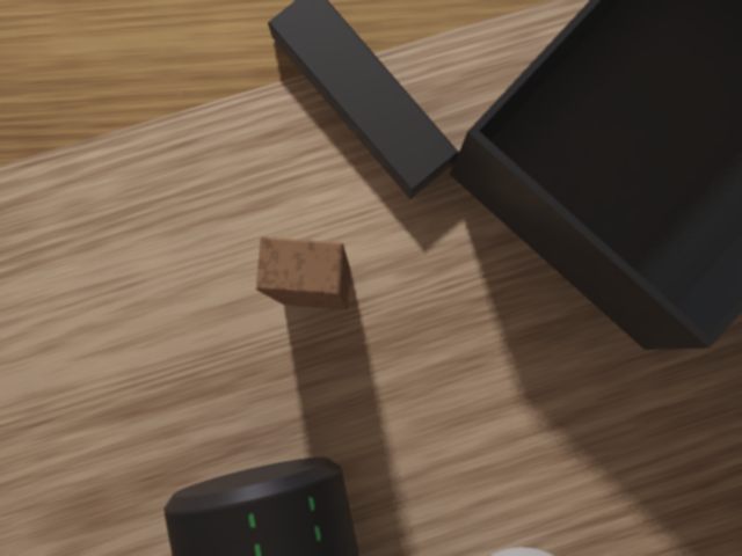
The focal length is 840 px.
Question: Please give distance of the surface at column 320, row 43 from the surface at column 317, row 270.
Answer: around 11.8 centimeters

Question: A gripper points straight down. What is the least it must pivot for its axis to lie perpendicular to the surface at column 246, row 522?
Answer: around 3 degrees

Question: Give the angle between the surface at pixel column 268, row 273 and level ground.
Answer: around 0 degrees

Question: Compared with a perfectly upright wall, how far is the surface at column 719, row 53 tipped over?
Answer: around 90 degrees

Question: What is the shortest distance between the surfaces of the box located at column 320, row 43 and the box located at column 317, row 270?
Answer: around 3.8 centimeters

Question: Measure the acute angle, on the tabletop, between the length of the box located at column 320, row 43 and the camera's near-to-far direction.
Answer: around 36 degrees

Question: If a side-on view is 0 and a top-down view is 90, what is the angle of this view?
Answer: around 85 degrees

